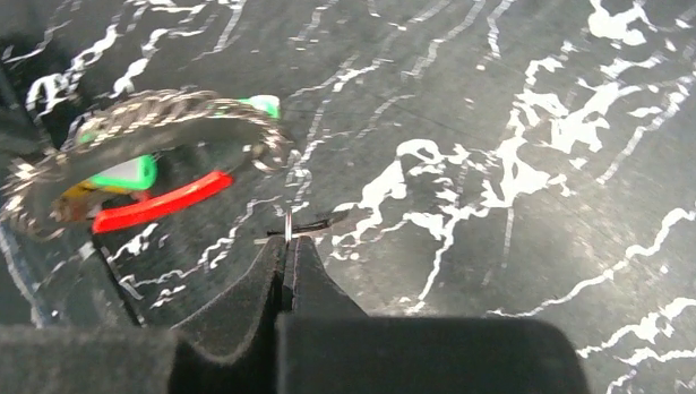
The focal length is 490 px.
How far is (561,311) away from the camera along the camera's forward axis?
246mm

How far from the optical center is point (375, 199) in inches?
10.69

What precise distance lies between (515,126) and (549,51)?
4.0cm

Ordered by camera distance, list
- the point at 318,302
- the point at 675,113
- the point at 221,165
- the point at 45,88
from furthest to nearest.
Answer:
the point at 45,88 > the point at 221,165 > the point at 675,113 > the point at 318,302

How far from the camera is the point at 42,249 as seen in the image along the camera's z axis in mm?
337

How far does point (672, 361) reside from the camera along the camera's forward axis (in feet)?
0.767

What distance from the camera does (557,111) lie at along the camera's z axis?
0.814ft

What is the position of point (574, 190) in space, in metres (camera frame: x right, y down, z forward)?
(0.109, -0.003, 0.245)

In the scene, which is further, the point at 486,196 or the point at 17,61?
the point at 17,61

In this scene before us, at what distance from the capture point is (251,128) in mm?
260

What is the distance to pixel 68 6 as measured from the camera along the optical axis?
33.2 cm

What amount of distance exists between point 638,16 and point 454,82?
0.089m

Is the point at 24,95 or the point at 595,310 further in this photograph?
the point at 24,95

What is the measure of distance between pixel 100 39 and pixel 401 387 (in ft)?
1.186

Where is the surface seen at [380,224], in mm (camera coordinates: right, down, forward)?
(17, 15, 270)

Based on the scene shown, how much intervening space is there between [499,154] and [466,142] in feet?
0.057

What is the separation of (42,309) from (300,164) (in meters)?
0.220

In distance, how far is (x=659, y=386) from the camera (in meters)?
0.235

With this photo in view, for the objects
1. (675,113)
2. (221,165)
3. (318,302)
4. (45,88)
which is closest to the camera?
(318,302)

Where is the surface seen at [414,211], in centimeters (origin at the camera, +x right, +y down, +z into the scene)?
(3.5, 0.7, 26.6)

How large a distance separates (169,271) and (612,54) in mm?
275

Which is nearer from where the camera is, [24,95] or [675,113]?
[675,113]

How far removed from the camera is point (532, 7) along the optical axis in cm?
25.1
